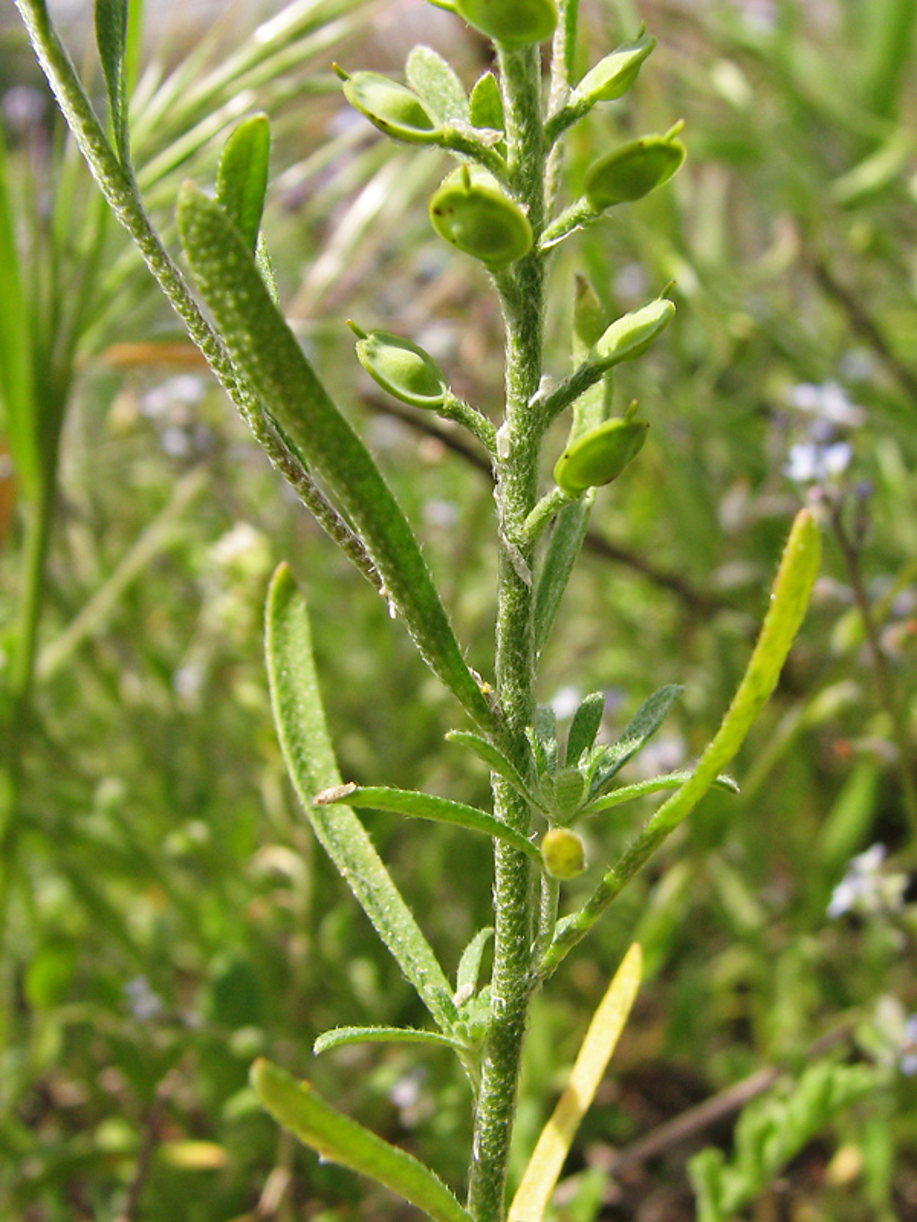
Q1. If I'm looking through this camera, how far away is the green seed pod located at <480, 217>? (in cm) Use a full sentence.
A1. The scene depth at the green seed pod located at <480, 217> is 6.3 cm.

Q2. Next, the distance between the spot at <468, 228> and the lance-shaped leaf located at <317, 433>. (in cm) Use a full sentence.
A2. The actual distance between the spot at <468, 228> and the lance-shaped leaf located at <317, 433> is close to 0.9 cm.

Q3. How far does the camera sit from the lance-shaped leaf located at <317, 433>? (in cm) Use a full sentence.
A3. Measured from the camera, the lance-shaped leaf located at <317, 433> is 6.5 cm away.

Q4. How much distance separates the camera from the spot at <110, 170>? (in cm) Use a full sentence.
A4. From the lens, the spot at <110, 170> is about 6.9 cm away.

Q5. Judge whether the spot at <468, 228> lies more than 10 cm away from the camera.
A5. No

